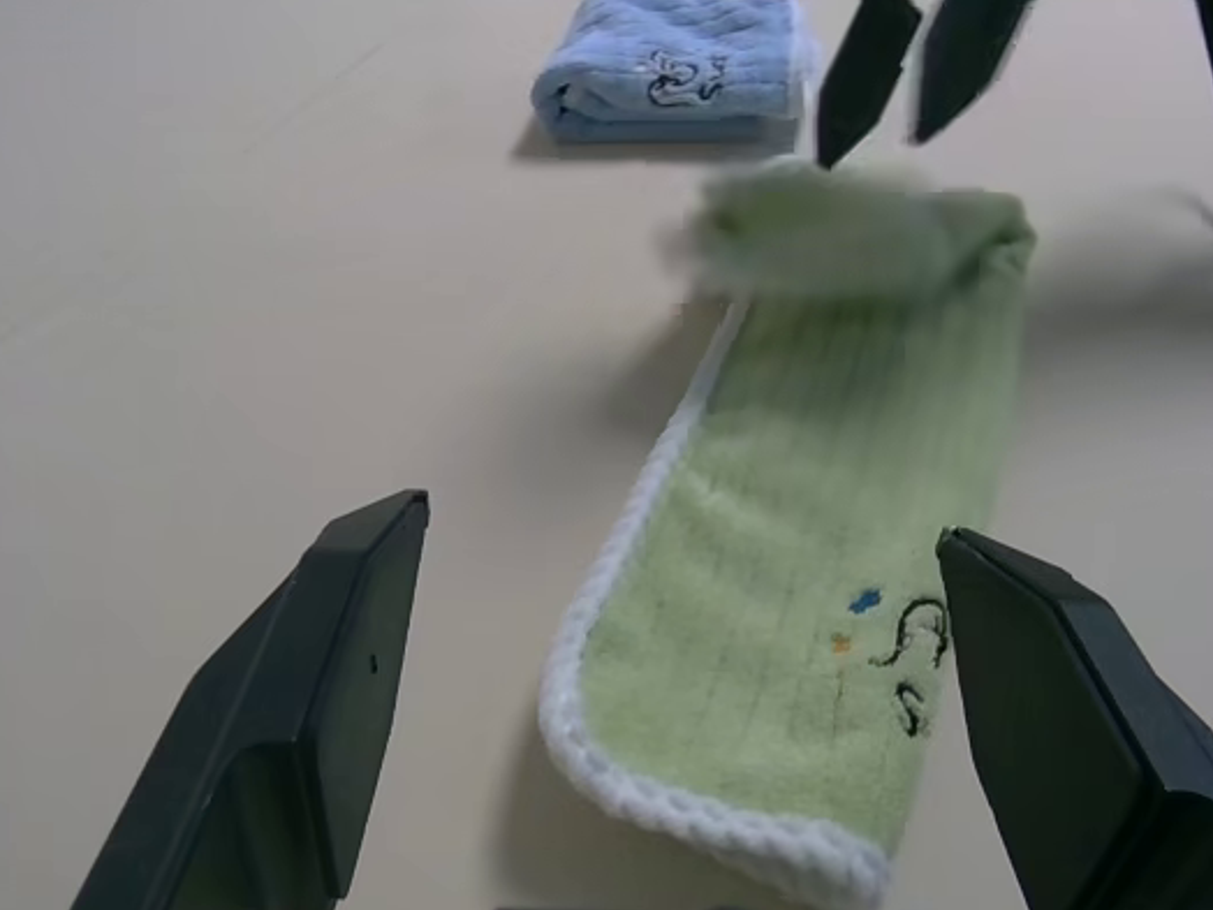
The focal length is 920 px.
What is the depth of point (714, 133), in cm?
47.2
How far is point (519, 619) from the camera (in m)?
0.296
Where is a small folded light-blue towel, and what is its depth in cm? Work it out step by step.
Location: (679, 63)
Opposite edges: (548, 58), (805, 69)
Size in pixels = sqrt((805 - 548)**2 + (69 - 58)**2) = 257 px
Real size ~ 13.0 cm
Depth = focal length * real size / size in pixels = 920 * 13.0 / 257 = 46.5 cm
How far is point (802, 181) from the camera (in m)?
0.380
